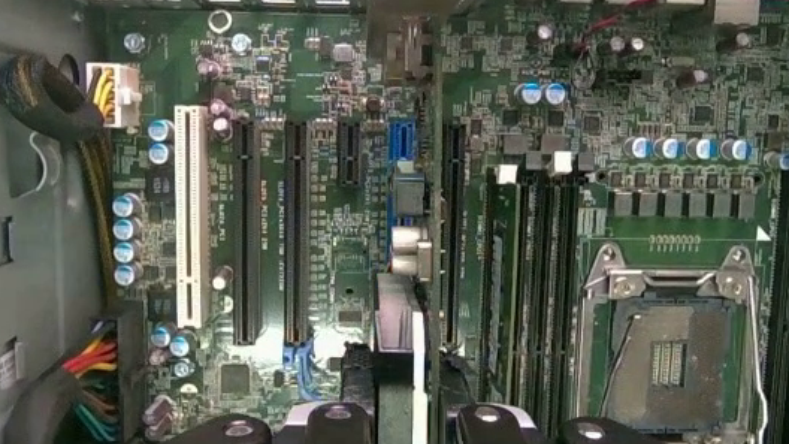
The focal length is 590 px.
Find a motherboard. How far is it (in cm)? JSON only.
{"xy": [570, 184], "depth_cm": 22.8}
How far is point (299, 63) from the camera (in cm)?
23.3
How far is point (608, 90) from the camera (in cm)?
23.7
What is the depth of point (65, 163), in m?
0.214
